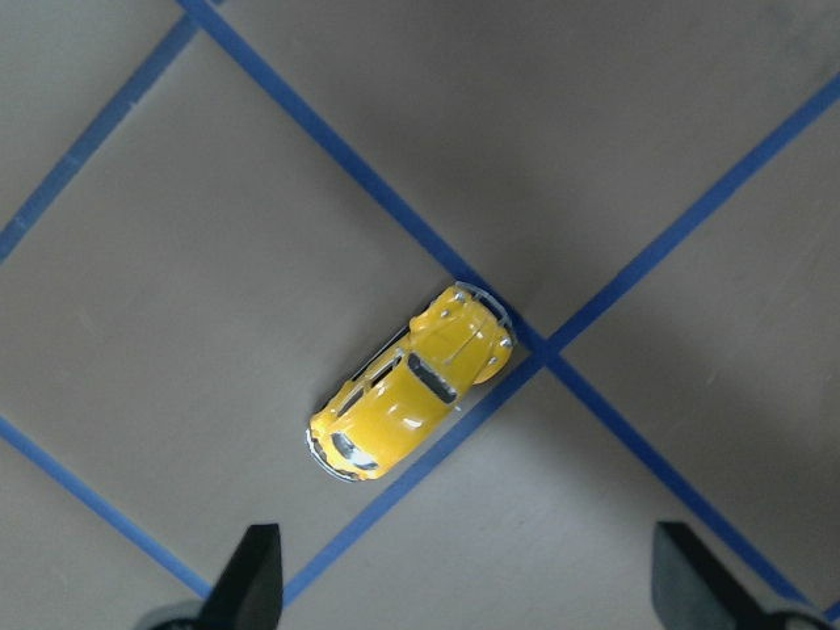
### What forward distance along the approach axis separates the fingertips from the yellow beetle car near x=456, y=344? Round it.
about 0.14 m

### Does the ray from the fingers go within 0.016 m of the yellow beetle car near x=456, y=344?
no

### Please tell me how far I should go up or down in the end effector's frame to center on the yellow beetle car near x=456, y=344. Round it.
up: 0.03 m

